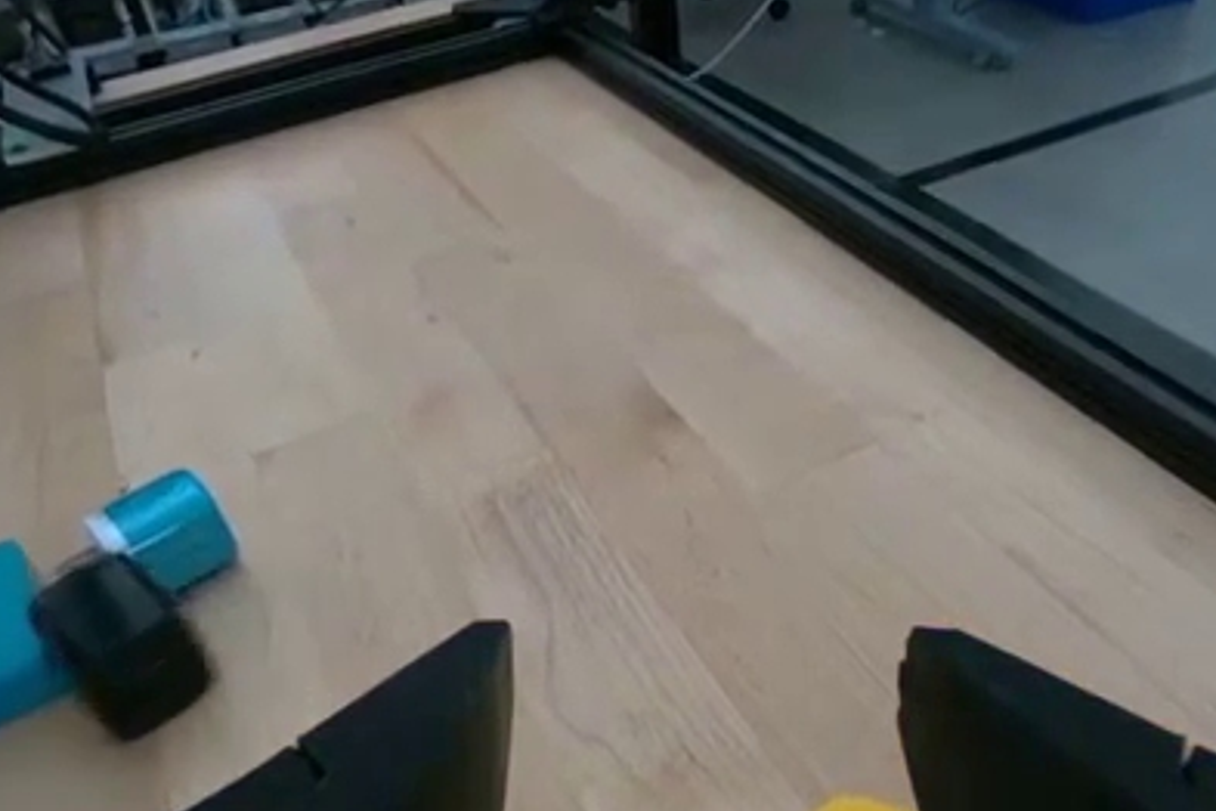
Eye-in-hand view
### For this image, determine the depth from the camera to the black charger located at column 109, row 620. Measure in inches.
10.4 inches

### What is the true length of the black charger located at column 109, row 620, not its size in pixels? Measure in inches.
2.0 inches

